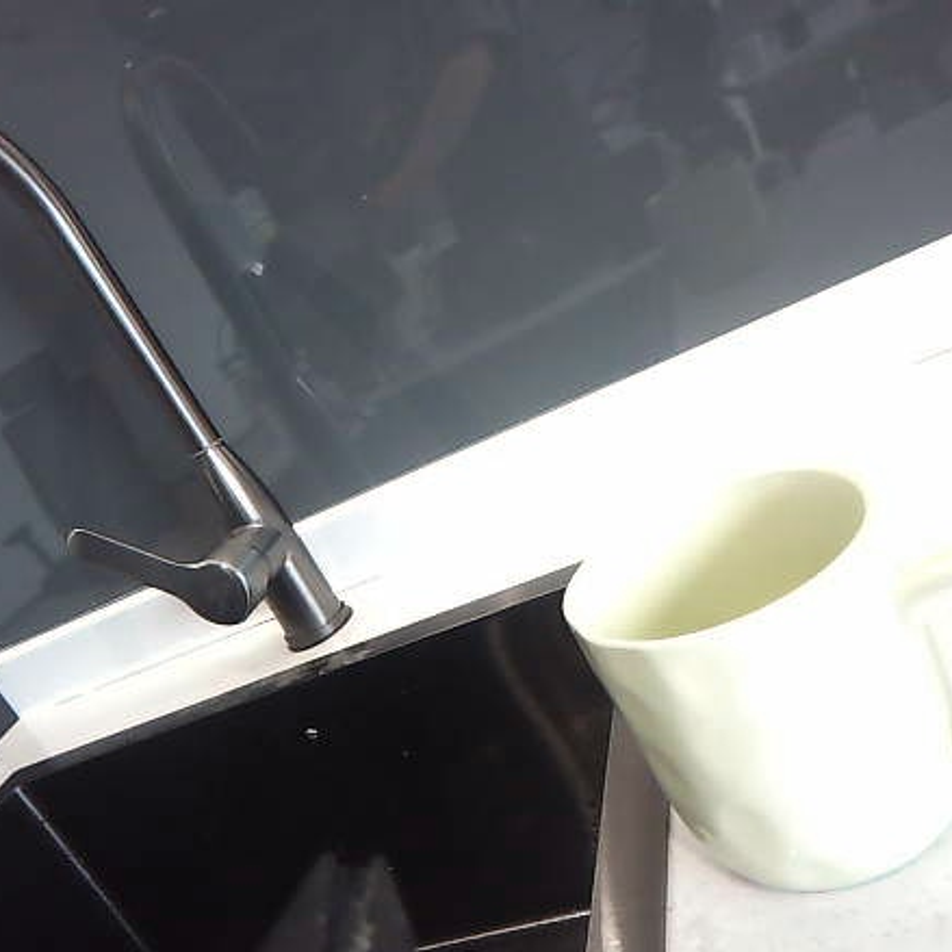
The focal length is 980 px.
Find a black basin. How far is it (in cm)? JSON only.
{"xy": [100, 905], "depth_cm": 67.9}
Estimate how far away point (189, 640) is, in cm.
75.5
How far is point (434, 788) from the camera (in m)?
0.58
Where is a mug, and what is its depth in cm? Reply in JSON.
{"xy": [751, 638], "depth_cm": 23.6}
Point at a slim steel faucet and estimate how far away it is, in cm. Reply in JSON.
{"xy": [265, 558], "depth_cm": 60.3}
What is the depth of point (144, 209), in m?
0.63
